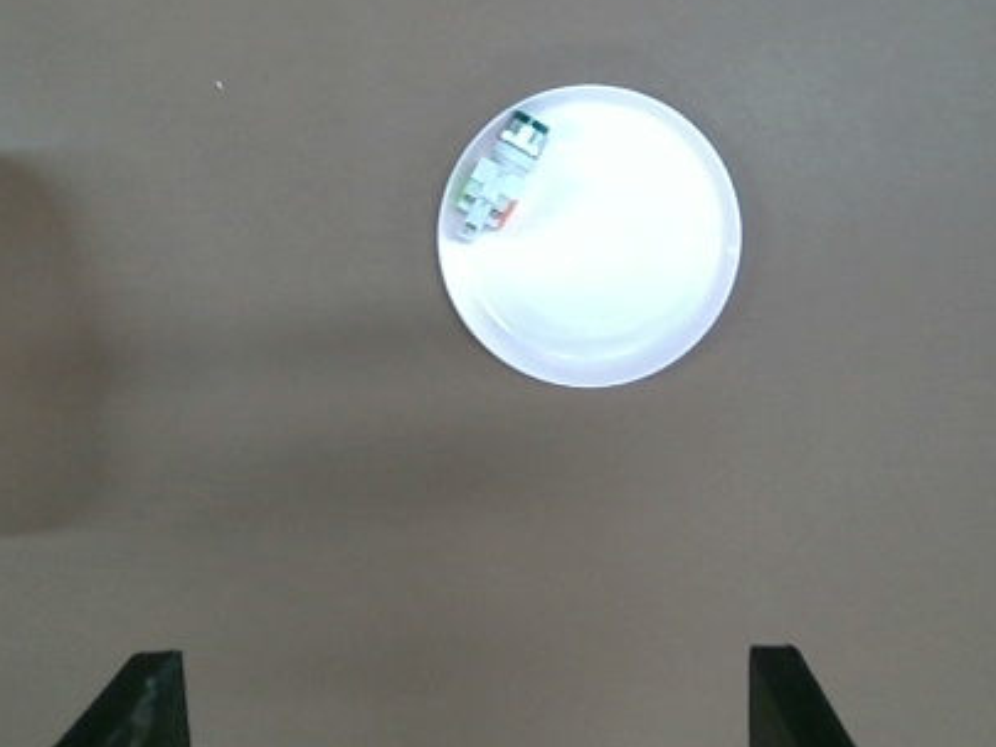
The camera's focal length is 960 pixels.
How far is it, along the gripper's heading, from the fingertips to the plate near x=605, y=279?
0.443 meters
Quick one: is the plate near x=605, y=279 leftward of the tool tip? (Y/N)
N
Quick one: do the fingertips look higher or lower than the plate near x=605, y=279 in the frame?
lower
